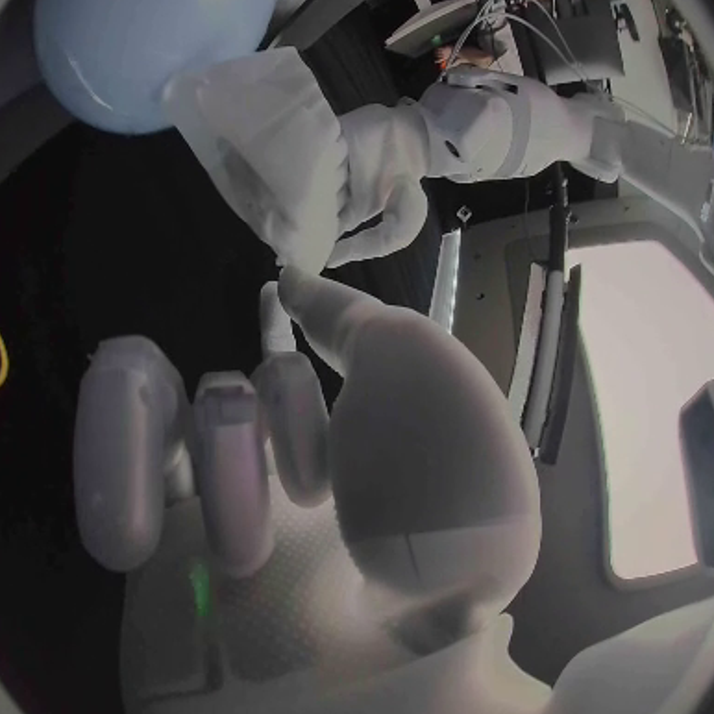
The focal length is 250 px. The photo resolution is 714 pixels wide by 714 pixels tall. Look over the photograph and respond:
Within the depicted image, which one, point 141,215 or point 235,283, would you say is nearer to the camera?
point 141,215

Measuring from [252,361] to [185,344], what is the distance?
201mm

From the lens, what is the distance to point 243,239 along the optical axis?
2.218ft

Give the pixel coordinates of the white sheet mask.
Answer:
(267, 148)

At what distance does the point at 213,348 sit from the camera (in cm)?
59.9

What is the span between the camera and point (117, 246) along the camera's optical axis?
14.75 inches

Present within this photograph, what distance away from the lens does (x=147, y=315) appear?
449 millimetres

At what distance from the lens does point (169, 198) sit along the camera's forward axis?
0.47m

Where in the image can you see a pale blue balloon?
(148, 0)

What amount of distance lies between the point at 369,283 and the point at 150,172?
40.00 inches

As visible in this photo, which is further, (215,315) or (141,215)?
(215,315)

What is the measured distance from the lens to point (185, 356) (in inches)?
21.01

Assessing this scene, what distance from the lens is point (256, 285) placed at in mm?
713

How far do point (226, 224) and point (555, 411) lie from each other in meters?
0.90

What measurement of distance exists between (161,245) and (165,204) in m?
0.09

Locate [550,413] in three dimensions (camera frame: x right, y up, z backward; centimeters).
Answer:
(37.7, -8.9, -40.0)

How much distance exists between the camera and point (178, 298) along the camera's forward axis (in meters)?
0.52

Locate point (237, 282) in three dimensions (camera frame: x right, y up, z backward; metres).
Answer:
(-0.348, 0.177, -0.662)
